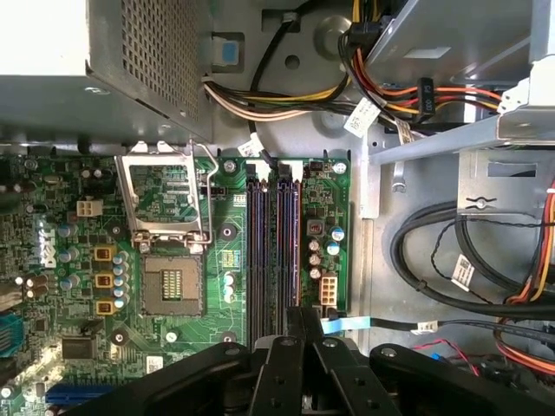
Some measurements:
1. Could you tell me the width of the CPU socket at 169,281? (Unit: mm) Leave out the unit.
40
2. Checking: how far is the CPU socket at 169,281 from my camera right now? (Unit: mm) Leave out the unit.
230
